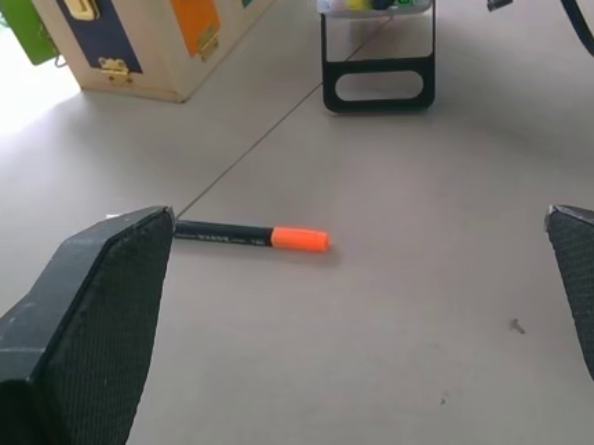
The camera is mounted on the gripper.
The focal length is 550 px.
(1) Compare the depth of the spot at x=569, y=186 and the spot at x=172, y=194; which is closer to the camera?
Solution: the spot at x=569, y=186
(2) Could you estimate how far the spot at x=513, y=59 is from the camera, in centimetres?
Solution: about 39.3 cm
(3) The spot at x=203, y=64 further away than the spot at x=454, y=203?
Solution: yes
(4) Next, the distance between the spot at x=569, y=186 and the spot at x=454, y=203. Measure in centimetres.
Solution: about 6.6 cm
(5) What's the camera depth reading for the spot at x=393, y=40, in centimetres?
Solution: about 44.0 cm
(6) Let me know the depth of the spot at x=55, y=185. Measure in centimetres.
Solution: about 39.2 cm
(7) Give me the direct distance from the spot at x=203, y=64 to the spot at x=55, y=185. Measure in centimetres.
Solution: about 15.1 cm
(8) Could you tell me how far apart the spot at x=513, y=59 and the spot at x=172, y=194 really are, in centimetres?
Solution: about 26.5 cm
